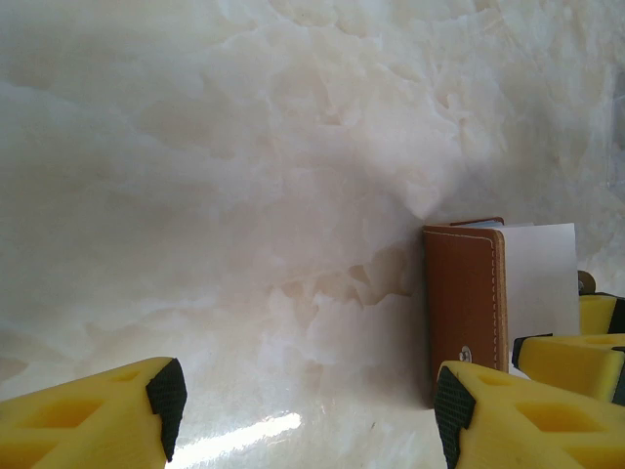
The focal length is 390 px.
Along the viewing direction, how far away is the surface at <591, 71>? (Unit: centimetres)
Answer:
Estimated at 35.3 cm.
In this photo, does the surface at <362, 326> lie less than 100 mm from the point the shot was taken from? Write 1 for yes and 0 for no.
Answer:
0
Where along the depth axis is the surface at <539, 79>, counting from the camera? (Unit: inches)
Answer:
It's roughly 11.5 in from the lens.
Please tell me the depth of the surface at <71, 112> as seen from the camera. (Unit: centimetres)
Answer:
It's 11.2 cm away.
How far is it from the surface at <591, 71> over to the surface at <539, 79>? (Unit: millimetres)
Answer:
I get 111 mm.
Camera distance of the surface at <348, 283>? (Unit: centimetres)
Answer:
Around 17.5 cm.
